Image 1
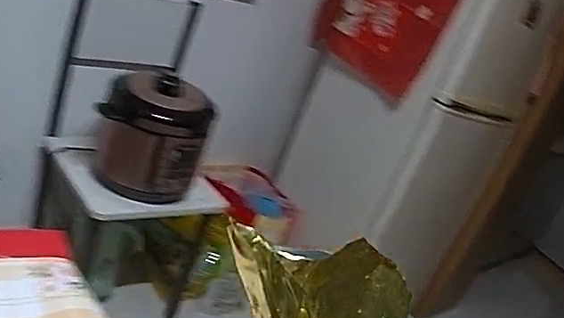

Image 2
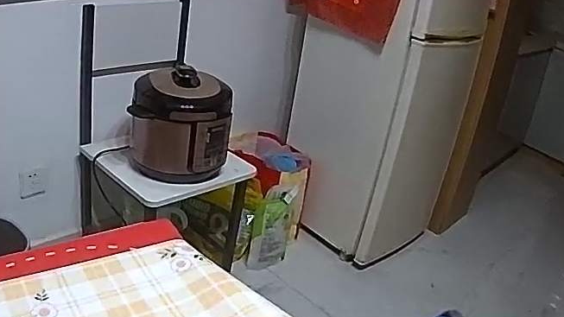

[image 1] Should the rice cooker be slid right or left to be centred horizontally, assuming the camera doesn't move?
Right
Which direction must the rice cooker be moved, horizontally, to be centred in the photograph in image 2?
Right
